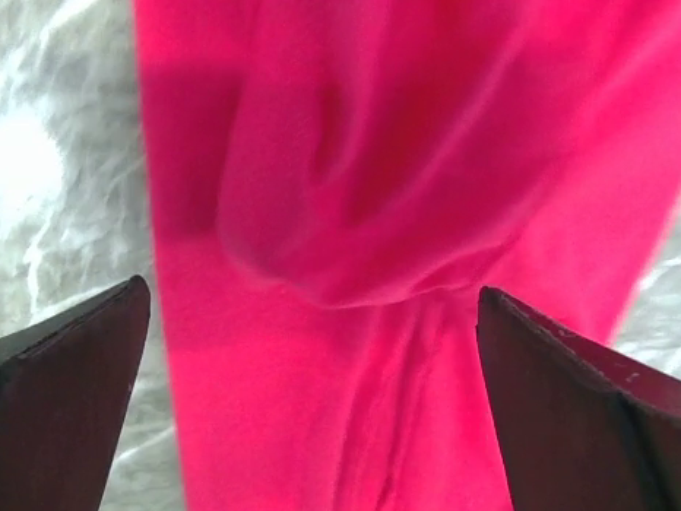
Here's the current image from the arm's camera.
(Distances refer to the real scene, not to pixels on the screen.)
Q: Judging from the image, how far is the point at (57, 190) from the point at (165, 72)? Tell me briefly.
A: Estimated: 4.8 cm.
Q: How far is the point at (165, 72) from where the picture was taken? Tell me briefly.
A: The point at (165, 72) sits about 15.8 cm away.
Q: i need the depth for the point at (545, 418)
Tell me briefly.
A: Estimated at 10.3 cm.
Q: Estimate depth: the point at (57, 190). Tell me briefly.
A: Around 16.7 cm.
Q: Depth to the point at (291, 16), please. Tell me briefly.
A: About 15.9 cm.
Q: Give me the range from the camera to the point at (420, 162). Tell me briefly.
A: I'd say 18.9 cm.
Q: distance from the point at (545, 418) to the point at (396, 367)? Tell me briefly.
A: Around 14.2 cm.
